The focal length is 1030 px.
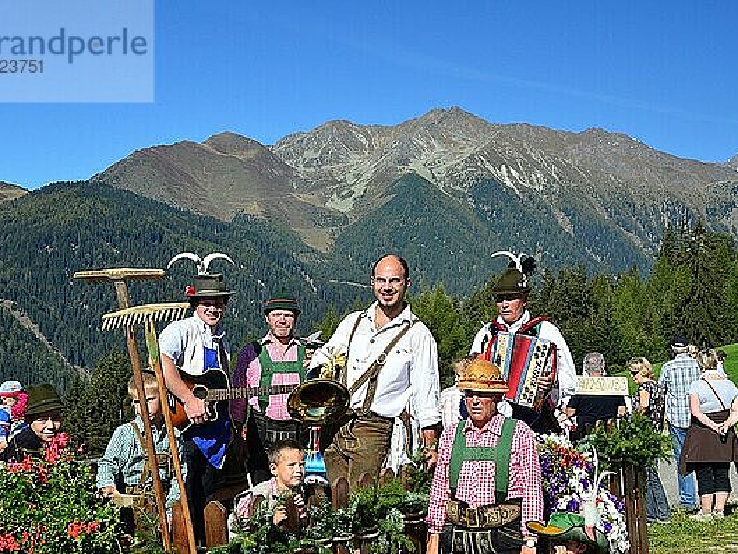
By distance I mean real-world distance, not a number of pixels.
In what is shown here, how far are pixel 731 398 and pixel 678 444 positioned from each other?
778mm

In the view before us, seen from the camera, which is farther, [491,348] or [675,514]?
[675,514]

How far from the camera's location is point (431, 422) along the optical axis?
6717mm

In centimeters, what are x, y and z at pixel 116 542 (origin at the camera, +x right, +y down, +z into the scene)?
(-126, 132, 511)

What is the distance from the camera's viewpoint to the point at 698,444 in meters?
11.0

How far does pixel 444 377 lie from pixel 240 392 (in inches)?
2010

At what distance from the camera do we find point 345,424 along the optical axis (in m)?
6.89

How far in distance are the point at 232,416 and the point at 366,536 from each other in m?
2.00

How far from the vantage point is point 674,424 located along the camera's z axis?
1127 cm

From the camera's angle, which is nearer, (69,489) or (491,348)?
(69,489)

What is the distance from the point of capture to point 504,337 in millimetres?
7549

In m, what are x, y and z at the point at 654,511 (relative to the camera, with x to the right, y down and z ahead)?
(3.07, 2.52, 11.04)

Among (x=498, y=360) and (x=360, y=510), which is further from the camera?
(x=498, y=360)

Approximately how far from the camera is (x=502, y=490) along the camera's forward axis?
562 cm

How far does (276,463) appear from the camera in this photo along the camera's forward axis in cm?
561

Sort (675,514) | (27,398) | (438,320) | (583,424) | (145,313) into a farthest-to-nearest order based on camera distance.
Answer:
(438,320) → (675,514) → (583,424) → (27,398) → (145,313)

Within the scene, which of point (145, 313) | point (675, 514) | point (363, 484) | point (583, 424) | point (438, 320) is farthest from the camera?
point (438, 320)

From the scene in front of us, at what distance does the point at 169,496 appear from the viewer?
20.8 feet

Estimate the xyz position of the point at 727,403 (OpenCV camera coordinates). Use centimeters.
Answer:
(385, 136, 1103)

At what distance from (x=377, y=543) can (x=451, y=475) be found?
1.85 ft

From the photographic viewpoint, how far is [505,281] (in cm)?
771

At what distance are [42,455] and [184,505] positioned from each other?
3.13ft

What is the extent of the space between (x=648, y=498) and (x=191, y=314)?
5.99m
